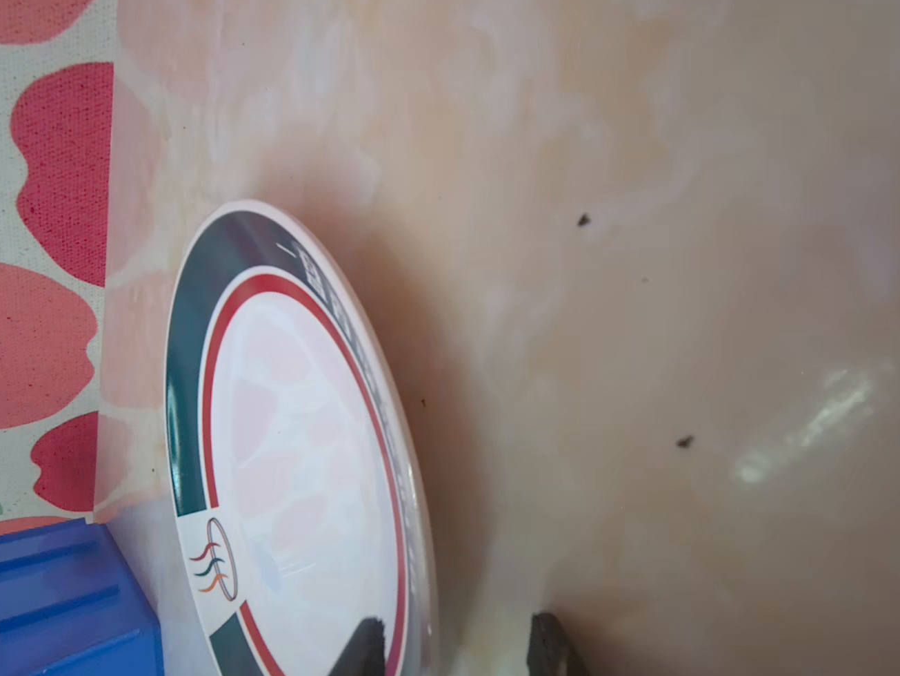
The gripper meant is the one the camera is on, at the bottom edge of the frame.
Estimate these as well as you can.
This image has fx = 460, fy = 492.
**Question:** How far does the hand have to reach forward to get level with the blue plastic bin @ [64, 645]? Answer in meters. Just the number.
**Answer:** 0.146

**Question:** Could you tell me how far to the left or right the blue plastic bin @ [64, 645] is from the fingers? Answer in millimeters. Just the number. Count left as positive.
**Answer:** +264

